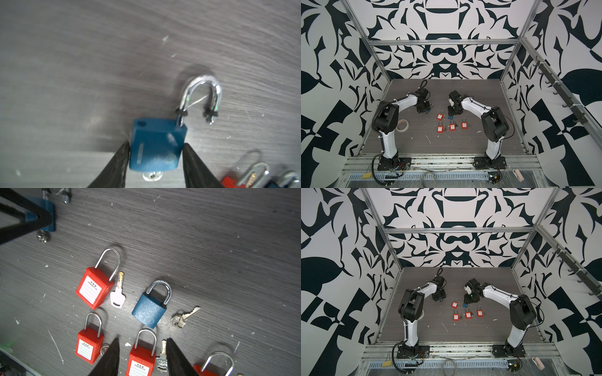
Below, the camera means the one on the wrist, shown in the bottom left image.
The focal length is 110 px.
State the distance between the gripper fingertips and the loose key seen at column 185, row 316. The loose key seen at column 185, row 316 is 7.3cm away.
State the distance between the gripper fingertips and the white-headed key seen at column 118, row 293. The white-headed key seen at column 118, row 293 is 8.5cm away.
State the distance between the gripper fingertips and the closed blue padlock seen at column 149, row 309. The closed blue padlock seen at column 149, row 309 is 4.9cm away.
